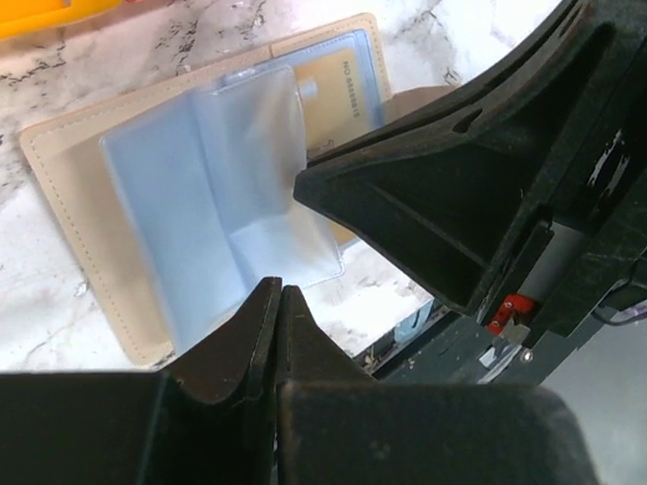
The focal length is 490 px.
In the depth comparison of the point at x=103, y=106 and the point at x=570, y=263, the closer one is the point at x=570, y=263.
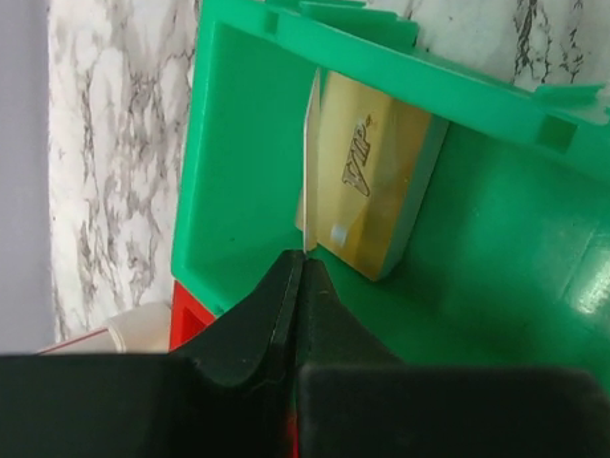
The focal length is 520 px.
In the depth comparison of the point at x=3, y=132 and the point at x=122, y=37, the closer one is the point at x=122, y=37.
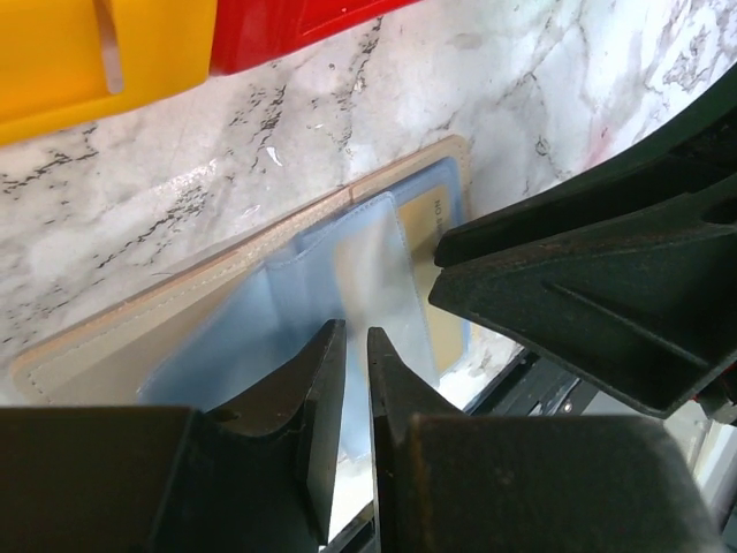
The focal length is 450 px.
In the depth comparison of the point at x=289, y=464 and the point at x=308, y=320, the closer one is the point at x=289, y=464.
